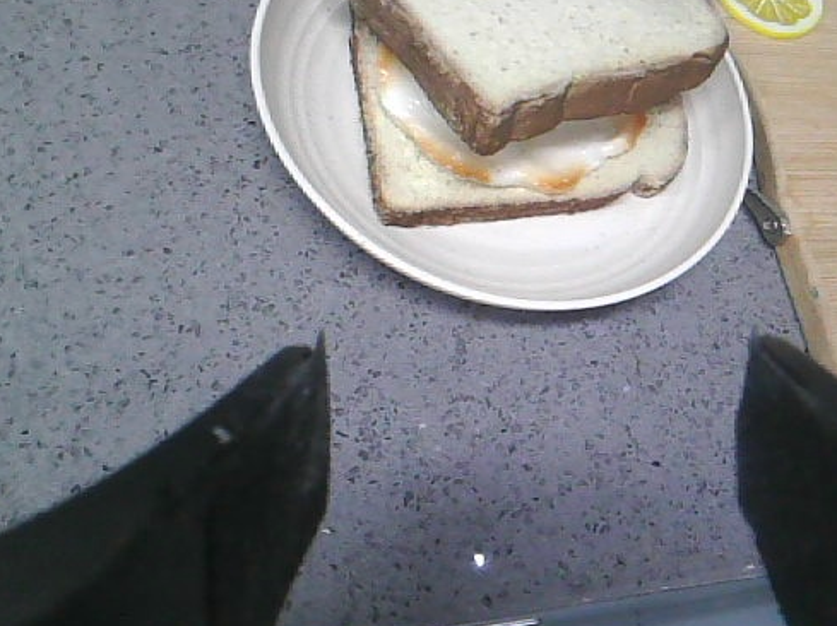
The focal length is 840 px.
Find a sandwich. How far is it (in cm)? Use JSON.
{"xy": [524, 59], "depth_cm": 28.5}
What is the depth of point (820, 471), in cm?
8.9
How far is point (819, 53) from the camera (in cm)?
40.1
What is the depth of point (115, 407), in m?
0.248
